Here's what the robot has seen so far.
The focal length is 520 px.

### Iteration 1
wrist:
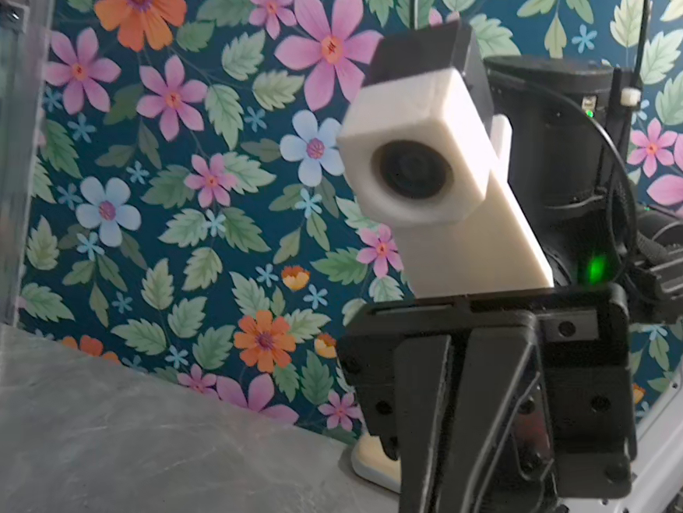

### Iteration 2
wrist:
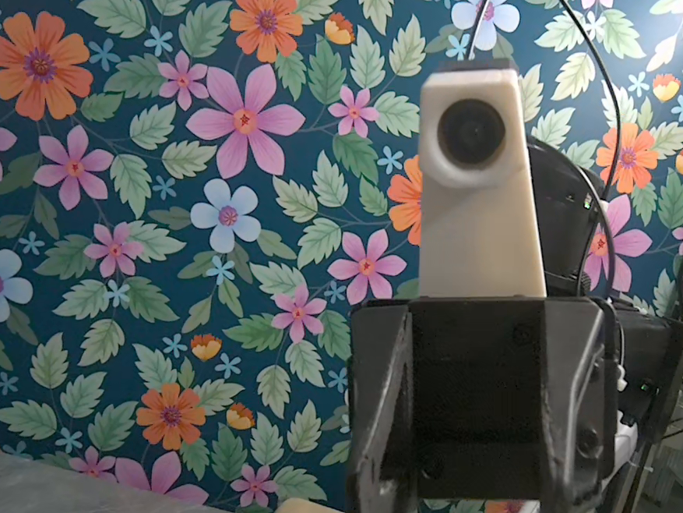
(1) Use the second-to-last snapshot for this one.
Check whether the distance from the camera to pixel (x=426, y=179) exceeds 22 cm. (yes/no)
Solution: No
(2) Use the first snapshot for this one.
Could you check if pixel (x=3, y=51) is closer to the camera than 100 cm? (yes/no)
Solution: Yes
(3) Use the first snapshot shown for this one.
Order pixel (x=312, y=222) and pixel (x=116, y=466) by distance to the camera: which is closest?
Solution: Pixel (x=116, y=466)
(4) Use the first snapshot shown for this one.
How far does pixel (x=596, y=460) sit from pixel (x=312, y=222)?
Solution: 60.4 cm
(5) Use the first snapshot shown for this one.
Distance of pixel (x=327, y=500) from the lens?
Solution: 60.7 cm
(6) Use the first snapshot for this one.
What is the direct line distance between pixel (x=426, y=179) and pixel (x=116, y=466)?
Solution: 57.2 cm
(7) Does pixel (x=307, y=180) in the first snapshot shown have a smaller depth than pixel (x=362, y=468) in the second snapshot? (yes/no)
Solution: No
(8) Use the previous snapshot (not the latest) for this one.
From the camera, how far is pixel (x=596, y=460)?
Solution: 16.1 cm
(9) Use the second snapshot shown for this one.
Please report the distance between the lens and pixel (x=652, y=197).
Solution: 65.2 cm
